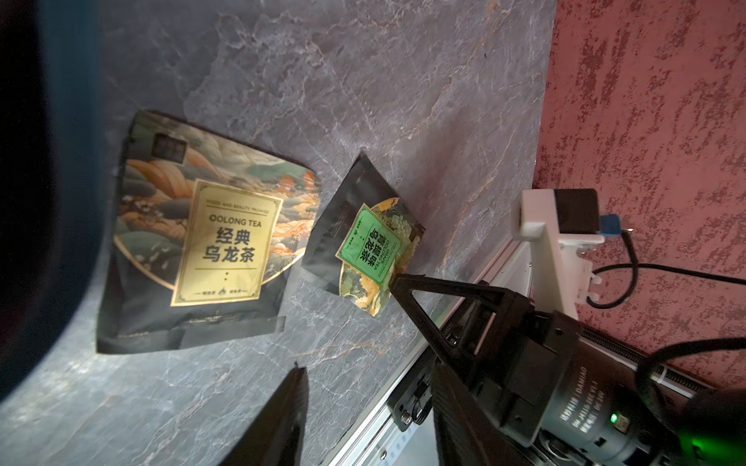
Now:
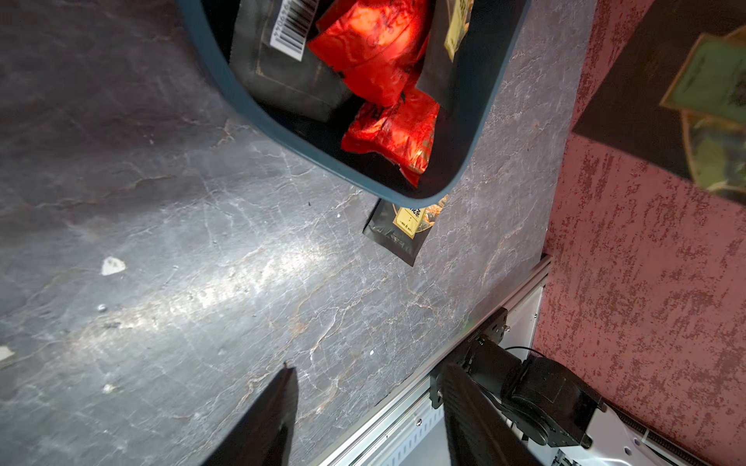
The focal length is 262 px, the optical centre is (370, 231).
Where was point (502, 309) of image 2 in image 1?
[482, 283]
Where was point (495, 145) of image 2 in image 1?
[413, 65]
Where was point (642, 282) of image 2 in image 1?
[667, 210]
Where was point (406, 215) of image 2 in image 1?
[210, 275]
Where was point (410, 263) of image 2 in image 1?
[277, 328]
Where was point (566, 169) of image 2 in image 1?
[558, 68]
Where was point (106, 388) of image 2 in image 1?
out of view
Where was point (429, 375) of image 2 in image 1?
[385, 405]
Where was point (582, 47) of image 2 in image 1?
out of view
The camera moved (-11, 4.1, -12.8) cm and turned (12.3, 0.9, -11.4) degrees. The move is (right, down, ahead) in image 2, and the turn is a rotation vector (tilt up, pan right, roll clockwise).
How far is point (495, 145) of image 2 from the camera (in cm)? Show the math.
Match in image 1: (413, 65)
Lens distortion: small, but non-square pixels can throw off triangulation
Depth ≈ 31.5 cm
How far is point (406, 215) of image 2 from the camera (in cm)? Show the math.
Match in image 1: (210, 275)
Lens distortion: small
With the camera's turn undone = (210, 275) rotated by (-12.3, -0.9, 11.4) degrees = (185, 300)
Disparity in x = 185 - 406 = -221 px
Pixels from centre = 185 - 370 = -185 px
Depth = (focal length * move right - pixels from centre * move ahead) / disparity = (262 * (-11) - (-185) * (-12.8)) / (-221) = (-2882 - 2368) / (-221) = -5250 / (-221) = 23.8 cm
